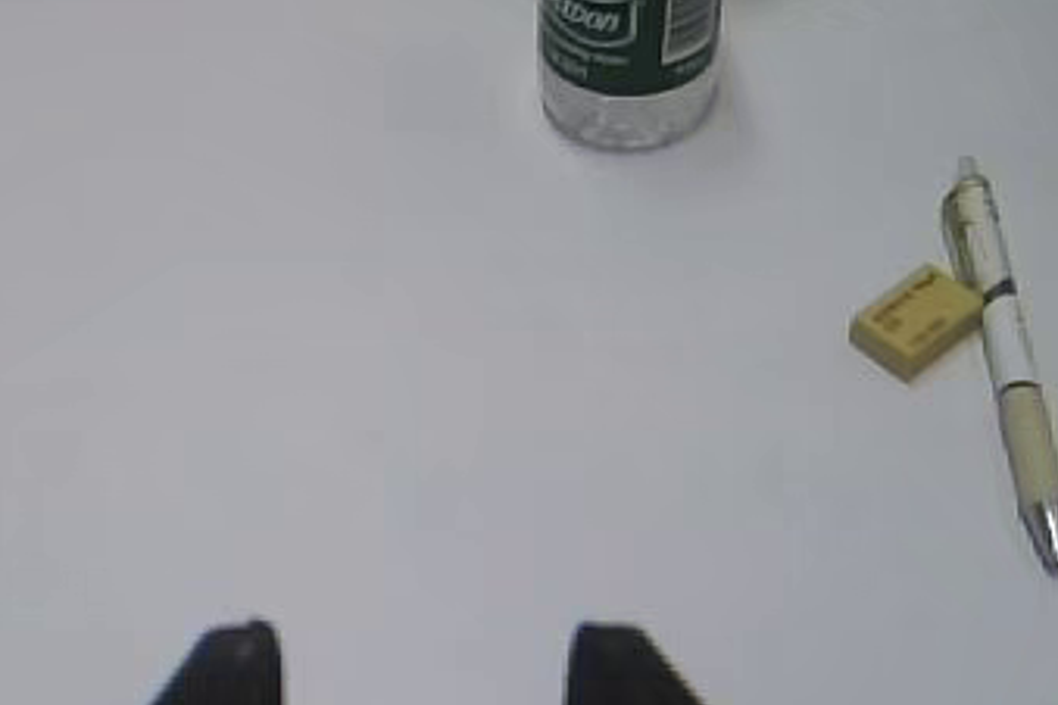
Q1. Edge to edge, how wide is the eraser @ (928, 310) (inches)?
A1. 0.9 in

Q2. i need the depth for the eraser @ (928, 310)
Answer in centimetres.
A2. 43.6 cm

